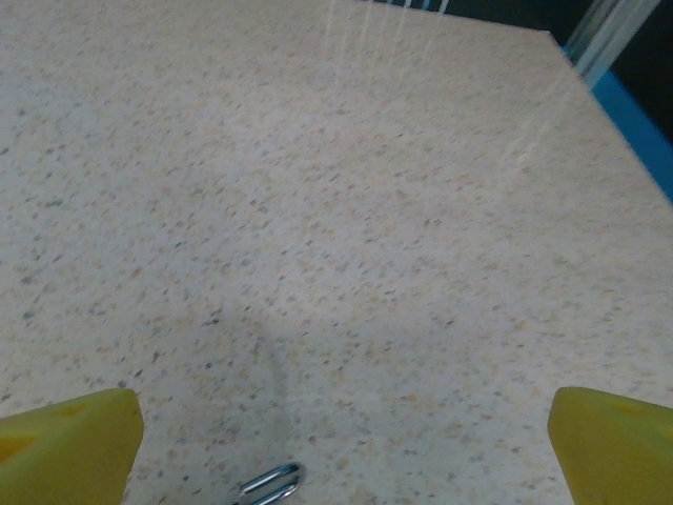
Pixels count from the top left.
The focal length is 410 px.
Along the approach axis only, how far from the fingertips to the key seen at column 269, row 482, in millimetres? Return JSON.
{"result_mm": 29}
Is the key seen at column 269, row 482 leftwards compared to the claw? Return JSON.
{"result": true}
